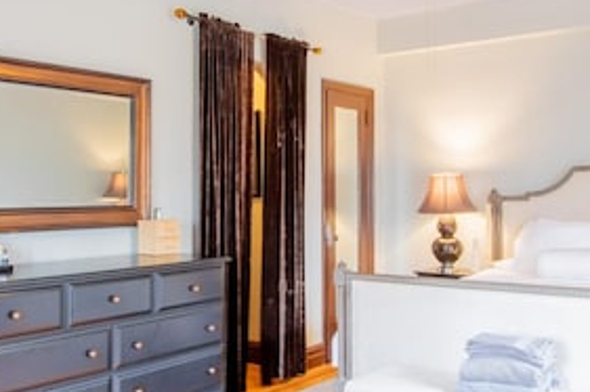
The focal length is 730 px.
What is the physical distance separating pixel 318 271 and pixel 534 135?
6.16 ft

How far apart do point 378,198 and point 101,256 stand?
2.78 m

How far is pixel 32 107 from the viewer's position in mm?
3432

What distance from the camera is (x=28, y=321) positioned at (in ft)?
9.38

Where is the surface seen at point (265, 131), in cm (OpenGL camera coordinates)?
(-20, 43, -479)

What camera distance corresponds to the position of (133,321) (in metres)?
3.27

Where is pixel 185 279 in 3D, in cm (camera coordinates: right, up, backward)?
(-53, -41, -356)

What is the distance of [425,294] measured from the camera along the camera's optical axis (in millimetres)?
3410

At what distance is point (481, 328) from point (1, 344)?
199 centimetres

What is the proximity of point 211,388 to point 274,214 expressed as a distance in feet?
4.62

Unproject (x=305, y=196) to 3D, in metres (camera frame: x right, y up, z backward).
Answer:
(0.07, 0.00, -5.13)

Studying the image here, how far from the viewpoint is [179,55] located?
4208 millimetres

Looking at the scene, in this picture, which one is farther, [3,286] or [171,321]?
[171,321]

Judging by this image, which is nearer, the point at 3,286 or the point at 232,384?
the point at 3,286

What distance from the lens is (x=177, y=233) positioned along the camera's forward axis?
398 cm

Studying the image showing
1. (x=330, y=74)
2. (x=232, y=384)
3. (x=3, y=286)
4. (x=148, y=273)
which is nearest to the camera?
(x=3, y=286)

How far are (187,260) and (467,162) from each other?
286 cm

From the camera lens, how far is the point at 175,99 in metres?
4.19

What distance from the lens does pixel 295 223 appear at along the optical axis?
16.1 ft

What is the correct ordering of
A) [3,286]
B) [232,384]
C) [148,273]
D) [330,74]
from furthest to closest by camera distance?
[330,74] > [232,384] > [148,273] > [3,286]

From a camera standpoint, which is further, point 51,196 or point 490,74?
point 490,74

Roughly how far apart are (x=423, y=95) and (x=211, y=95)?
2.22m

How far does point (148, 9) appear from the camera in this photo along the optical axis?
4.03 m
